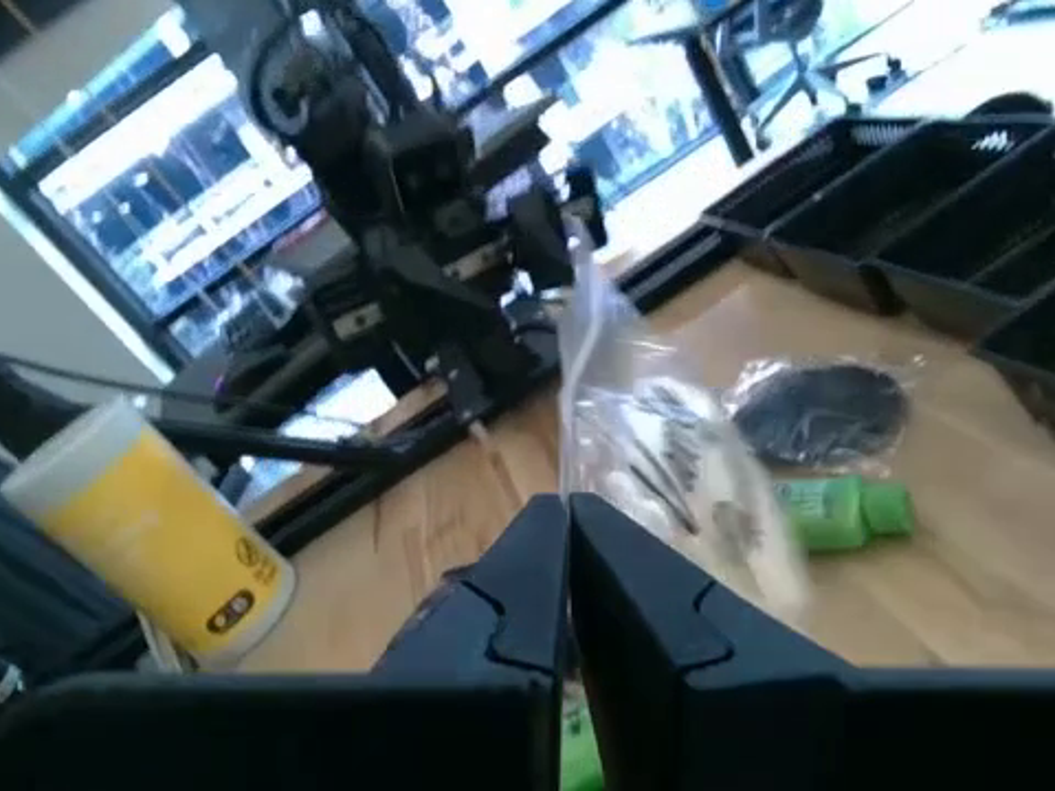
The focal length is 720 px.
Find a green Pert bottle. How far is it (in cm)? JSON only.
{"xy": [847, 508], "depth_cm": 32.9}
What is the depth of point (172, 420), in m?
0.621
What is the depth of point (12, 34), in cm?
275.6
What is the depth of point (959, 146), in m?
0.505
